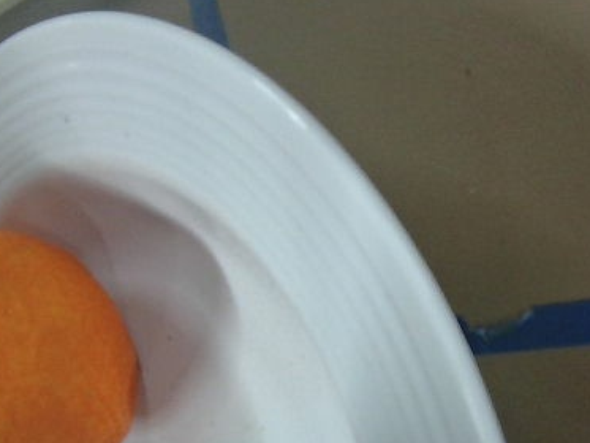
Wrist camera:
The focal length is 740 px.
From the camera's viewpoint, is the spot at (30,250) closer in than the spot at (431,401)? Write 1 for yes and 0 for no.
0
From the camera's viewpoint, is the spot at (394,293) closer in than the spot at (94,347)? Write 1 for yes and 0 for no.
1
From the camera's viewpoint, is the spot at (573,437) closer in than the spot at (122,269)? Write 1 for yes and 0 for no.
1
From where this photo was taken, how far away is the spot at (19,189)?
7.2 inches
